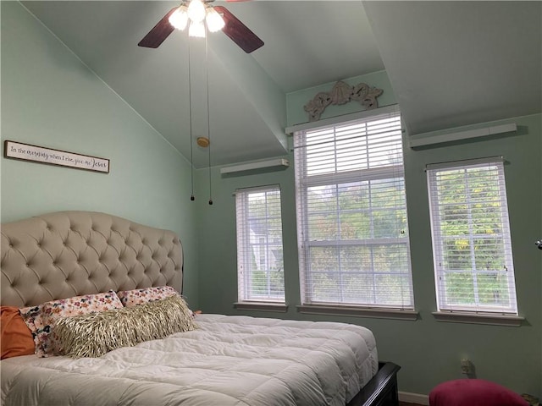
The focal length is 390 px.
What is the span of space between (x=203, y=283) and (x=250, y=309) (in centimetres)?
66

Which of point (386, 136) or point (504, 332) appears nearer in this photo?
point (504, 332)

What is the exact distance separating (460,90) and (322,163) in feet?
4.52

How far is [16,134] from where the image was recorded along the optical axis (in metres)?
2.78

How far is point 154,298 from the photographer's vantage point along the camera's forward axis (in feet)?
10.5

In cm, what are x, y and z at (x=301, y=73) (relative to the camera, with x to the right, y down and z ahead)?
(29, -126, 376)

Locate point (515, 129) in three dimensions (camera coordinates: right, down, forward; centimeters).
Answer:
(184, -55, 292)

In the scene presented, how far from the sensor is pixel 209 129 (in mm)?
3914

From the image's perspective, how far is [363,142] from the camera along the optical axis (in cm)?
363

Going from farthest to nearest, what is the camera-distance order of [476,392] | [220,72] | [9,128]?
[220,72]
[9,128]
[476,392]

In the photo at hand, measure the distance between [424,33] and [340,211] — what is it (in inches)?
67.0

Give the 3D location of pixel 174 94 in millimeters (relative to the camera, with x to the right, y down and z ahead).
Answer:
(-878, -993, 3551)

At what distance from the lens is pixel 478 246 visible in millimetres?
3078

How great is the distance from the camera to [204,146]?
410 cm

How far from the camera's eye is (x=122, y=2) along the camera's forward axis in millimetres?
2791

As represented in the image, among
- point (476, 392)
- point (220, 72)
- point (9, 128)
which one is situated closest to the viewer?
point (476, 392)

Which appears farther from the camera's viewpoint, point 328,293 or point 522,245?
point 328,293

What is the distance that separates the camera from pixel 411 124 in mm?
3244

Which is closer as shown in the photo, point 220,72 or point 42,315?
point 42,315

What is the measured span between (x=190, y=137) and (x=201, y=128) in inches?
7.1

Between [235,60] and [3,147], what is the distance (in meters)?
1.89

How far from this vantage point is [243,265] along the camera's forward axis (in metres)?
4.19

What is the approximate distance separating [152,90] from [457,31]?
249cm
